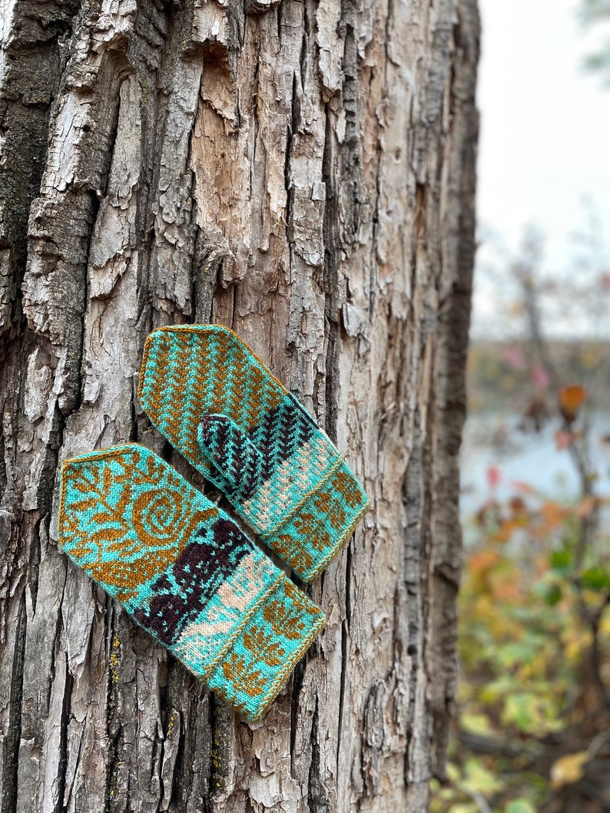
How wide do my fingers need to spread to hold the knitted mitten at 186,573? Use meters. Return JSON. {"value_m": 0.110}
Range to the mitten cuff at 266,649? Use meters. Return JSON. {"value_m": 0.686}
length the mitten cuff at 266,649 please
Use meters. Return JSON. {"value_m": 0.107}
